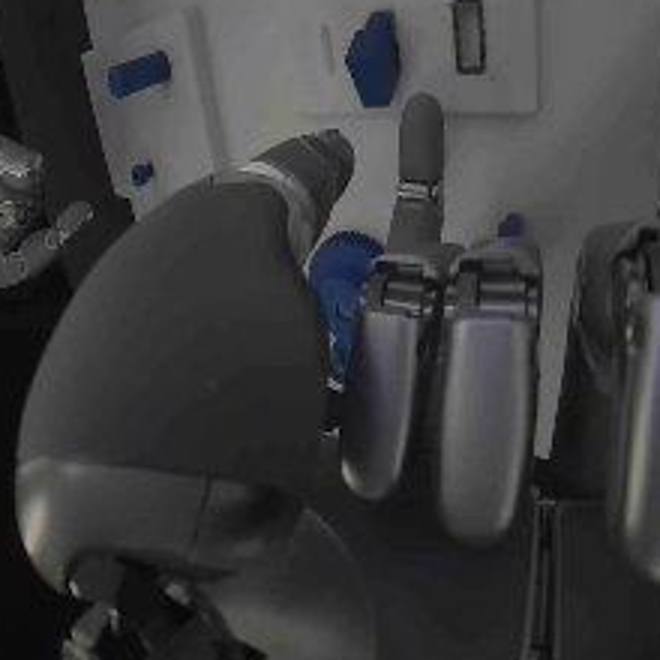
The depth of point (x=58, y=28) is 263 millimetres.
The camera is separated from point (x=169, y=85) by 204 millimetres.
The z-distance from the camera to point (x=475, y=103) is 140 millimetres.
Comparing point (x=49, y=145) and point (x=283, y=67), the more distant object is point (x=49, y=145).
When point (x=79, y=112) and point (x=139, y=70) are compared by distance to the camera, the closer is point (x=139, y=70).
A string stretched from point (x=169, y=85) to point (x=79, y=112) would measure 164 millimetres.
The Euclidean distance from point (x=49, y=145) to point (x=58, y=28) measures 122 millimetres.
